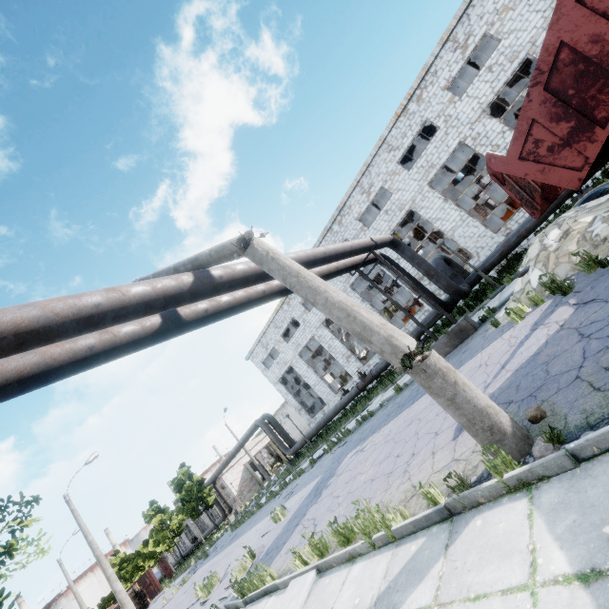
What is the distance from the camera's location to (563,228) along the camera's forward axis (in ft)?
23.6

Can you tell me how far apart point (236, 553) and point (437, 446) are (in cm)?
1385

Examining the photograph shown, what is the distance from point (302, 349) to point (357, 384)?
8916mm

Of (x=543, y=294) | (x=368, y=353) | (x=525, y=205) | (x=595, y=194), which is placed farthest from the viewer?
(x=368, y=353)

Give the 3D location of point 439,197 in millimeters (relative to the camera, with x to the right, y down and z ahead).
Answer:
(8526, -6779, 19281)

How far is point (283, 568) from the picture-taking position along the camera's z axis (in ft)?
22.8

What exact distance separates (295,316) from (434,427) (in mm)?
22300

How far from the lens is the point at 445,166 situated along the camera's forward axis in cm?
1942

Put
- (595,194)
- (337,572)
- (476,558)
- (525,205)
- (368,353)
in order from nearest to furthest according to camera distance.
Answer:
(476,558) < (337,572) < (525,205) < (595,194) < (368,353)

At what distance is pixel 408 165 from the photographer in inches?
1109

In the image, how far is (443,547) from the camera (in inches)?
127

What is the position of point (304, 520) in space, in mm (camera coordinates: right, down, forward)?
(14, 6254, 8797)

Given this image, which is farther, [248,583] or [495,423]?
[248,583]

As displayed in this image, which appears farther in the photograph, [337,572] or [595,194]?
[595,194]

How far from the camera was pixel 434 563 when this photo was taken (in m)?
3.14

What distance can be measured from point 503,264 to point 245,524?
79.9ft

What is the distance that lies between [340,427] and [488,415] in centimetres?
1811

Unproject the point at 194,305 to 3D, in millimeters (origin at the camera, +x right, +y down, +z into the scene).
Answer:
(-2305, 30, 6387)

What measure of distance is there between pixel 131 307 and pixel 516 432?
209 inches

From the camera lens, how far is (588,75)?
4.94 m

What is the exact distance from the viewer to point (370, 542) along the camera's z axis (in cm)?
427

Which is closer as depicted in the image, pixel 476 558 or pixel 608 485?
pixel 608 485

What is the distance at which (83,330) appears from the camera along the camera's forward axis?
413 centimetres
